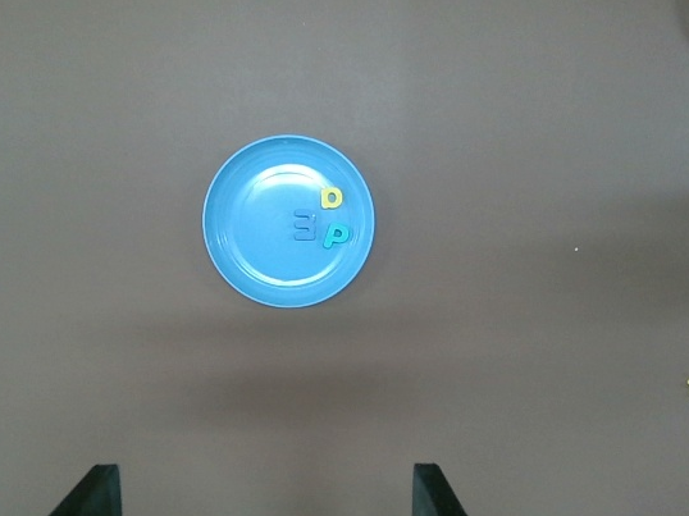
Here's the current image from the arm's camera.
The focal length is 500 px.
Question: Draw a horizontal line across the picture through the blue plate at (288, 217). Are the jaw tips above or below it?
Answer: The jaw tips appear below the blue plate at (288, 217) in the picture.

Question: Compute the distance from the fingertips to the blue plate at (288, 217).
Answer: Something like 44.4 cm.

